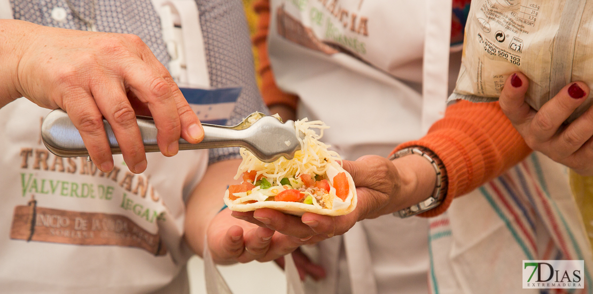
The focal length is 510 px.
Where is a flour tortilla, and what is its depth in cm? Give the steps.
Location: (301, 206)
Edge pixels: (229, 208), (356, 192)
Size in pixels = √((356 - 229)² + (208 - 192)²) = 128 px
Real size ≈ 10.3 cm
Depth = focal length · real size / size in pixels = 510 · 10.3 / 128 = 41.0 cm
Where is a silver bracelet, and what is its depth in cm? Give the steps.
Location: (437, 185)
Edge pixels: (420, 147), (424, 211)
Size in pixels = √((424 - 420)² + (211 - 147)²) = 64 px
Real size ≈ 6.8 cm
Depth = focal length · real size / size in pixels = 510 · 6.8 / 64 = 54.2 cm
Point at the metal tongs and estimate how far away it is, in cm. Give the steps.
Location: (215, 136)
Edge pixels: (41, 132), (301, 134)
Size in pixels = √((301 - 41)² + (134 - 132)²) = 260 px
Real size ≈ 21.1 cm
Depth = focal length · real size / size in pixels = 510 · 21.1 / 260 = 41.4 cm
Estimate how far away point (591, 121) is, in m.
0.429
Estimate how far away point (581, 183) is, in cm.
55.1
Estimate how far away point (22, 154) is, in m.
0.513
